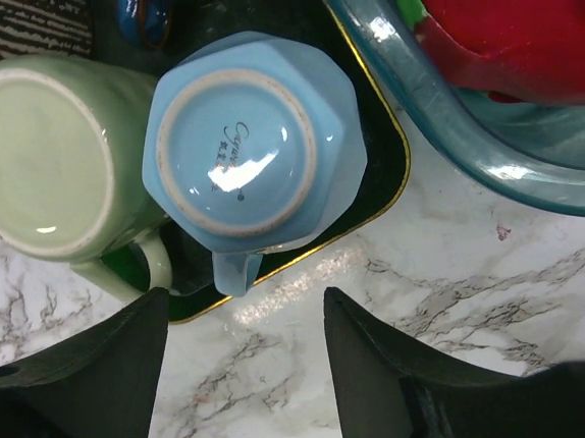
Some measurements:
If the image is rotated 180 degrees, which side of the pale green mug located at (35, 168) does the light blue mug located at (244, 143) end up on: right or left? left
Swinging the camera to the left, is the pale green mug located at (35, 168) lost from view earlier or later than the middle of the current shot? later
Is the part of the black tray located at (384, 192) lost if only the right half of the frame is kept? no
The black tray located at (384, 192) would fall on which page of a book spread, right or left, if the image is printed as-is? right
